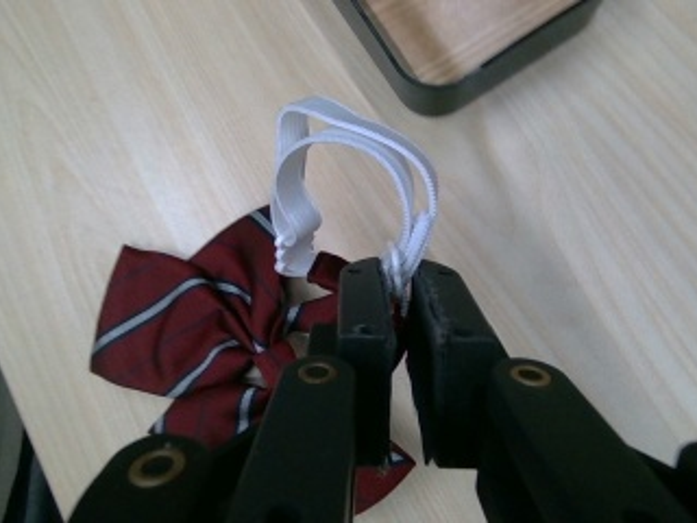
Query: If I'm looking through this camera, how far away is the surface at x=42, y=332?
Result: Around 226mm
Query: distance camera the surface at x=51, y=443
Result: Around 219mm
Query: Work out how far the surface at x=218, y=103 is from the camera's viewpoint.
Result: Around 226mm
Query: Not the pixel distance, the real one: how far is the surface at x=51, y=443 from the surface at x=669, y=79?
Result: Around 320mm
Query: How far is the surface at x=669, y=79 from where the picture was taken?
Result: Around 200mm
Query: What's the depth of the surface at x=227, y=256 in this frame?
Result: Around 210mm
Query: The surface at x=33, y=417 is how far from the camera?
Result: Around 221mm
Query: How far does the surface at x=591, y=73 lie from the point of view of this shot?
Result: Around 205mm
